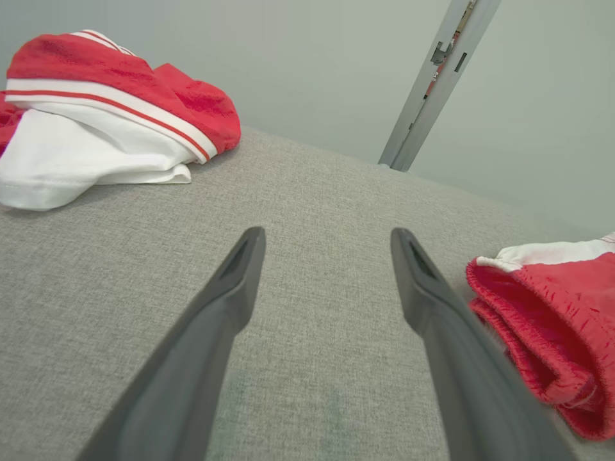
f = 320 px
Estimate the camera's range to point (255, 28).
53.9 centimeters
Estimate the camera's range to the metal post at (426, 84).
58.7 centimeters
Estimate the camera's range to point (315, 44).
55.1 centimeters
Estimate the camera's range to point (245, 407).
14.5 centimeters
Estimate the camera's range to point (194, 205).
23.1 centimeters
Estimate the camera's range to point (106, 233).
19.4 centimeters
